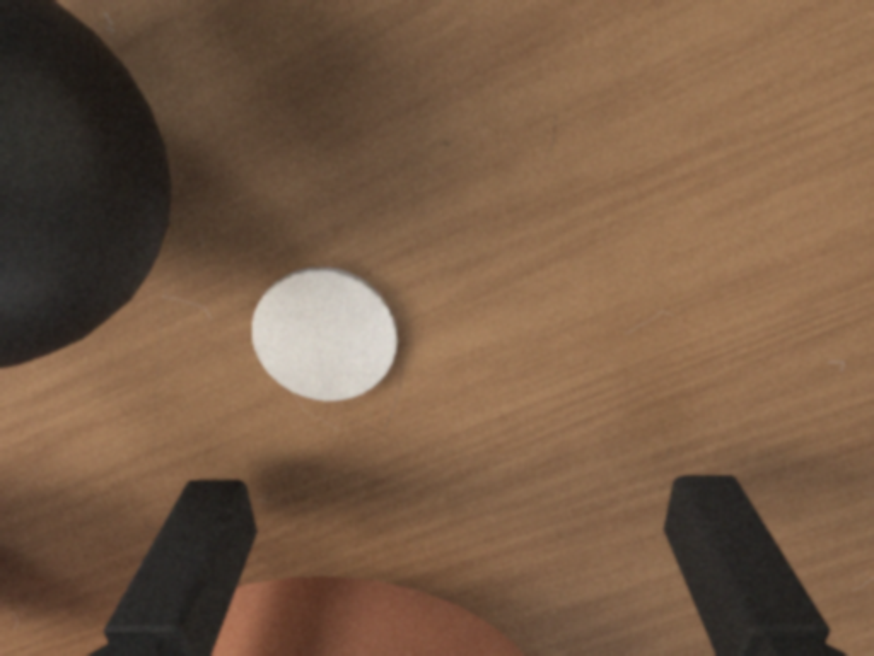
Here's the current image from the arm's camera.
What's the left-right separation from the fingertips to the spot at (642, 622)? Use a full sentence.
For the fingers to line up with the spot at (642, 622), the hand should shift 3.9 cm to the right.

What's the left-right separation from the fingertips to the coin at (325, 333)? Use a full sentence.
For the fingers to line up with the coin at (325, 333), the hand should shift 2.1 cm to the left.

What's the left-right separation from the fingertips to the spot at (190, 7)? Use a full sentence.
For the fingers to line up with the spot at (190, 7), the hand should shift 3.5 cm to the left.

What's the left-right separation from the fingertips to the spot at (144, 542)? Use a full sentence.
For the fingers to line up with the spot at (144, 542), the hand should shift 6.0 cm to the left.

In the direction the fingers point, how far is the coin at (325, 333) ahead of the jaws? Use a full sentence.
Projected onto the approach axis, the distance from the fingertips to the coin at (325, 333) comes to 0.6 cm.

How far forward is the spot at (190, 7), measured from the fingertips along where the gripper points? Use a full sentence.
The approach depth from the fingertips to the spot at (190, 7) is about 1.1 cm.

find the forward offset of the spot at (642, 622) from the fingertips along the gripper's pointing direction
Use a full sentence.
Depth-wise, along the approach, the spot at (642, 622) lies in front of the fingers by 0.6 cm.

